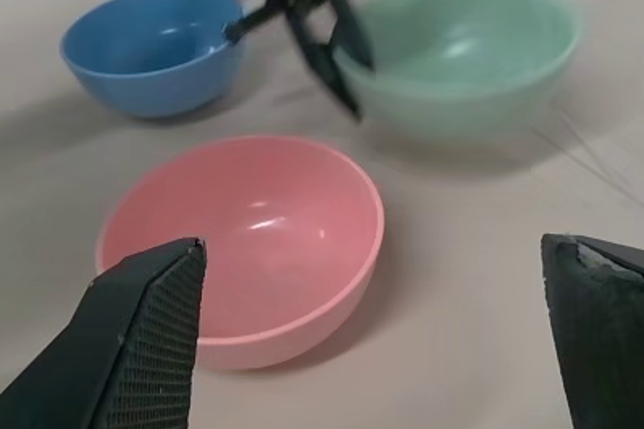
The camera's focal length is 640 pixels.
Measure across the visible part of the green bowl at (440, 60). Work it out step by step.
Actual span ≈ 12.5 cm
Edge pixels: (338, 60), (568, 60)
Span in the image = 568 − 338 = 230 px
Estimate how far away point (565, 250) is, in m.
0.093
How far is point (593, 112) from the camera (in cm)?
41.7
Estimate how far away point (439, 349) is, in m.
0.294
